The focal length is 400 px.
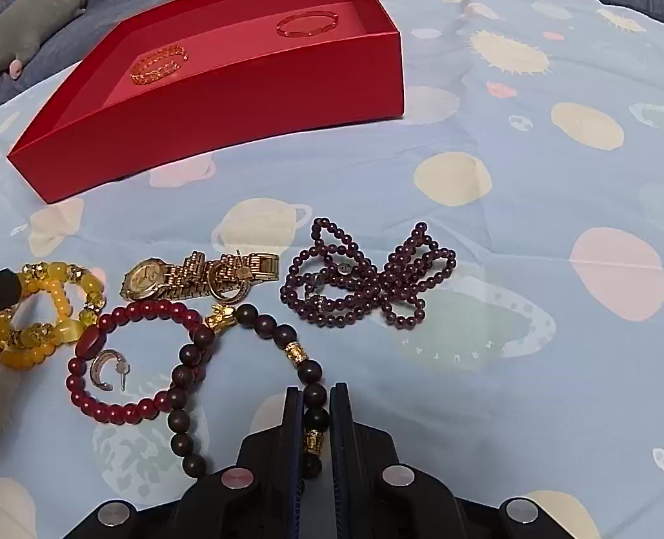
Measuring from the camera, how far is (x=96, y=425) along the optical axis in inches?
5.02

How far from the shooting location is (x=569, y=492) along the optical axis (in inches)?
3.61

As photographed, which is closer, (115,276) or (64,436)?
(64,436)

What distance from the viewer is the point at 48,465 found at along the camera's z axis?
0.118m

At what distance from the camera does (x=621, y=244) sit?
0.139m

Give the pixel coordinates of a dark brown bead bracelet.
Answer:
(186, 385)

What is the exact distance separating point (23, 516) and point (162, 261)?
133mm

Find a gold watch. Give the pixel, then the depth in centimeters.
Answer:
[186, 275], 15.6 centimeters

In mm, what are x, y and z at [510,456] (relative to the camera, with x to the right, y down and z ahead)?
(55, 55, 103)

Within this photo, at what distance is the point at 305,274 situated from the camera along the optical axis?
0.498 ft

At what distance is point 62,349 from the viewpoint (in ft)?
0.496

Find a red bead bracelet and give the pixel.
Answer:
(148, 311)

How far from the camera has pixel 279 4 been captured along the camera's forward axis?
0.336m

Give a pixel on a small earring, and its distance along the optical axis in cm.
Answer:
[107,369], 14.2 cm

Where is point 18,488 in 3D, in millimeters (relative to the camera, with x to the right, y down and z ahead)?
(-135, 91, 112)

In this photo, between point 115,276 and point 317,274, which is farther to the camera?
point 115,276

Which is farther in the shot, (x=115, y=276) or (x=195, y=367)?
(x=115, y=276)

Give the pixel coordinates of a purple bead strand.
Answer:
[366, 275]

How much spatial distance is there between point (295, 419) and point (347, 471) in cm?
2.5

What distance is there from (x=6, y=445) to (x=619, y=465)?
24.6 cm

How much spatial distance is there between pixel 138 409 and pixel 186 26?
38.1 cm

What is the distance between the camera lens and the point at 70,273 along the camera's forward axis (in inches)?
6.91
